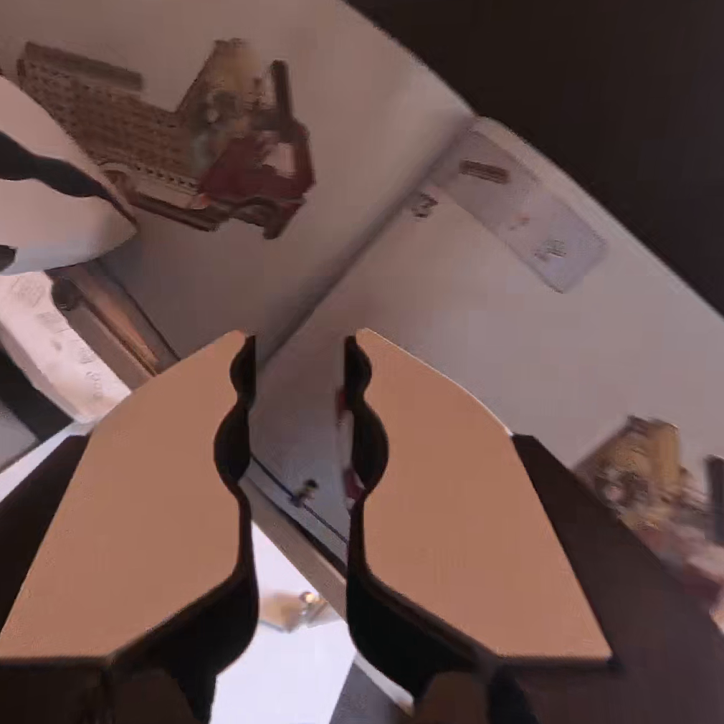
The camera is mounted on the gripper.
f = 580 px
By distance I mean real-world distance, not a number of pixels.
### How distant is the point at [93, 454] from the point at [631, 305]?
That's roughly 14.7 centimetres.

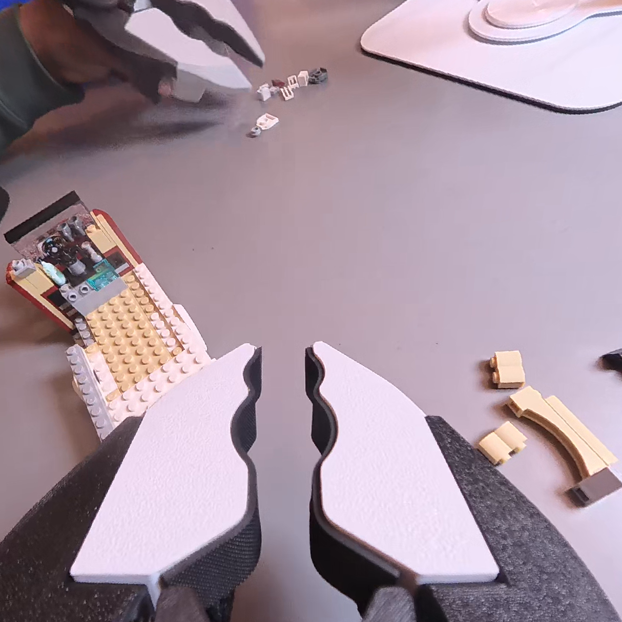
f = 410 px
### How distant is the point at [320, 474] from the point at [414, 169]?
That's roughly 25.4 centimetres.

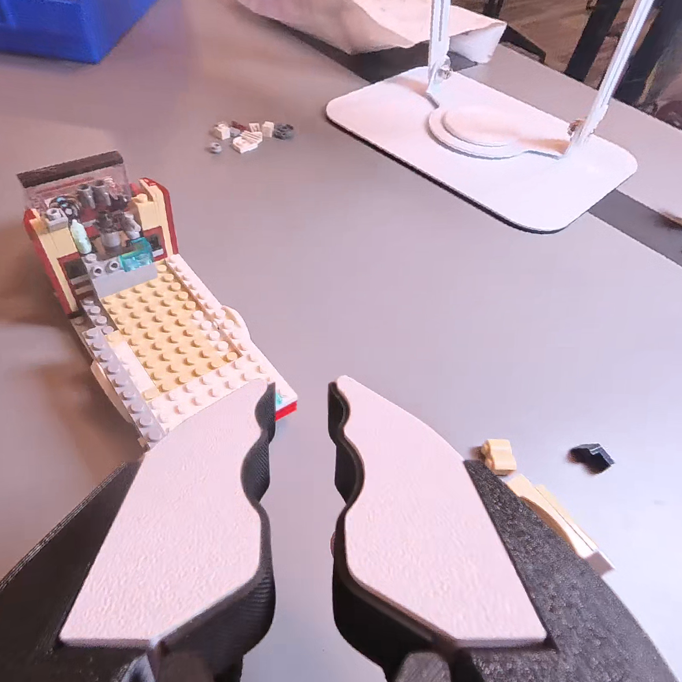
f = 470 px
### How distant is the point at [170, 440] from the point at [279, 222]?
That's roughly 24.7 centimetres.

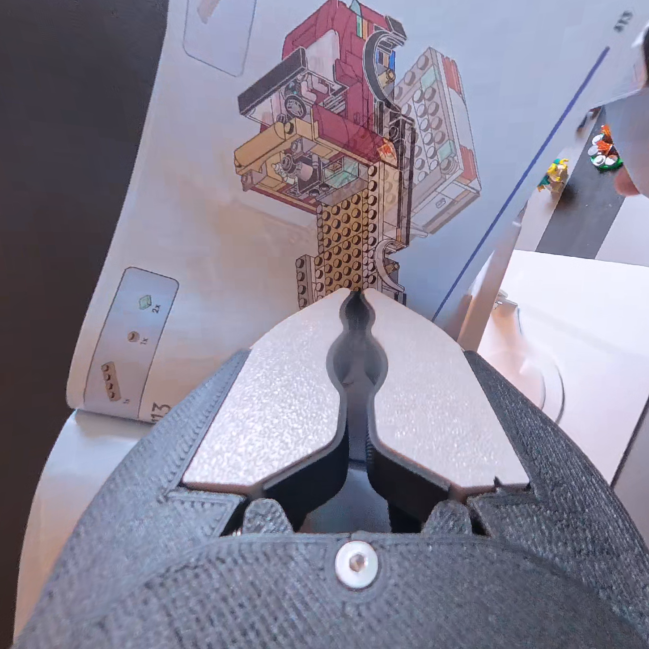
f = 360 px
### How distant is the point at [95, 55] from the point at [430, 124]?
That's roughly 10.8 centimetres.

